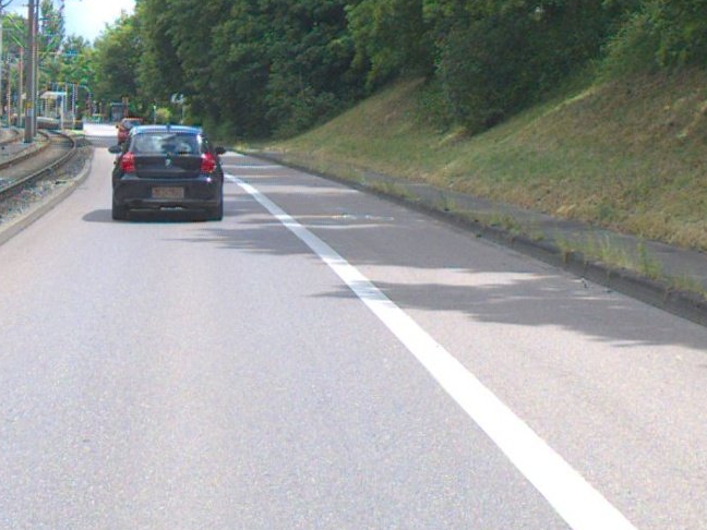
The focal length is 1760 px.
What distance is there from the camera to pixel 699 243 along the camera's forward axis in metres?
19.9

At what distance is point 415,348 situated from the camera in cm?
1216

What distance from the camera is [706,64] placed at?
115 ft

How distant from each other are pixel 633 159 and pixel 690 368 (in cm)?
1782

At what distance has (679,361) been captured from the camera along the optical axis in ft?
38.8

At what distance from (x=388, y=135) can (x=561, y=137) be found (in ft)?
83.7

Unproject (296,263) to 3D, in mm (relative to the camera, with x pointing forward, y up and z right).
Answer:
(19139, 18, -623)

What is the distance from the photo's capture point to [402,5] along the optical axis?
55.2 m

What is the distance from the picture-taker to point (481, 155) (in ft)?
127

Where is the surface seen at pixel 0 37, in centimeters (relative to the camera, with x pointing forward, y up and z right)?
(6588, 821, -1341)

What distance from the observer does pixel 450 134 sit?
50.0 m

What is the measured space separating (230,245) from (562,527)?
1485 centimetres

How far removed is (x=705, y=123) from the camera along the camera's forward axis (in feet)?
96.3

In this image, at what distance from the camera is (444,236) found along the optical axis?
2444cm

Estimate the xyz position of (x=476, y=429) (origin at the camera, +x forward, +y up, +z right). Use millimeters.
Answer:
(8928, -777, 607)

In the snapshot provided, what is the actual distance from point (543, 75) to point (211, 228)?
21510mm
